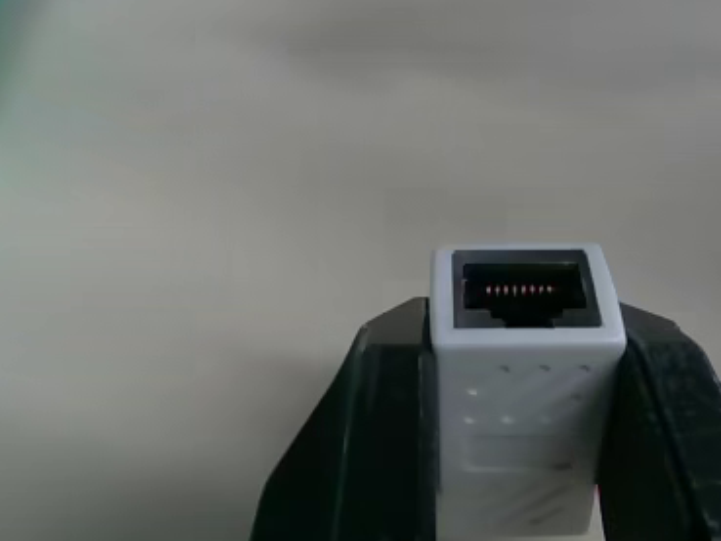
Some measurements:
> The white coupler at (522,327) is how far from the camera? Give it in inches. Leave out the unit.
3.3
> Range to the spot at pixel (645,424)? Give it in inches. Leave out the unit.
2.6
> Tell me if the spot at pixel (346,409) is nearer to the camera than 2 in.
No.
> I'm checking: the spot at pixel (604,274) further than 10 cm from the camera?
No.
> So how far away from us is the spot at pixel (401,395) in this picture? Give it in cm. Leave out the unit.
7.0
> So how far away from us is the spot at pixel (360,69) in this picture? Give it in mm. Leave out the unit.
192
